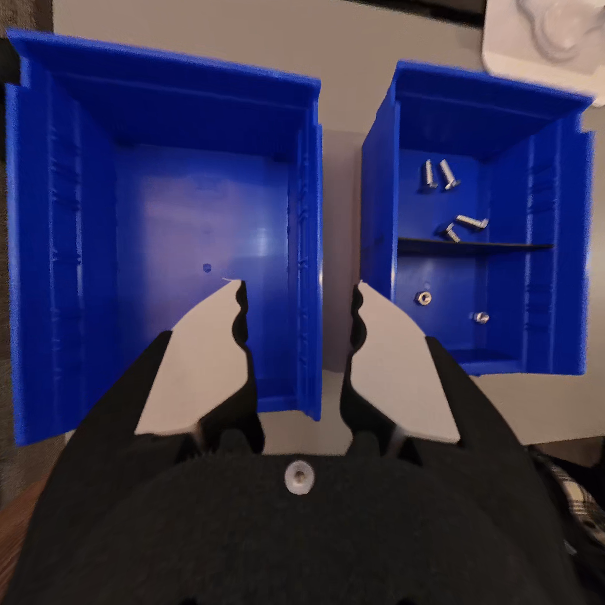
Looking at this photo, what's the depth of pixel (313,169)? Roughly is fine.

8 inches

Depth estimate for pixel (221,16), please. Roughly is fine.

11 inches

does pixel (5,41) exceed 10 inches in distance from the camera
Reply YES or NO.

YES

